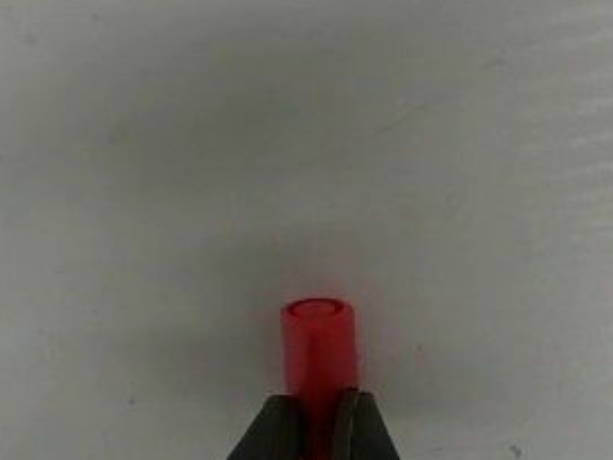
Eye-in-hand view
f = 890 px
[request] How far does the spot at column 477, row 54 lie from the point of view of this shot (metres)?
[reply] ~0.134 metres
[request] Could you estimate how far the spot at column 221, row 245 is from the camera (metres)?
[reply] ~0.150 metres
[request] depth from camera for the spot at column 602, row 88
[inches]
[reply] ~5.2 inches
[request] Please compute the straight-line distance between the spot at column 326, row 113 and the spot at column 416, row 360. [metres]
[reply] ~0.044 metres
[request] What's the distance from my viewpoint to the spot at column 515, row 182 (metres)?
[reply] ~0.138 metres
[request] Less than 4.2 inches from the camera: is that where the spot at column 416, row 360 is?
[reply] nope
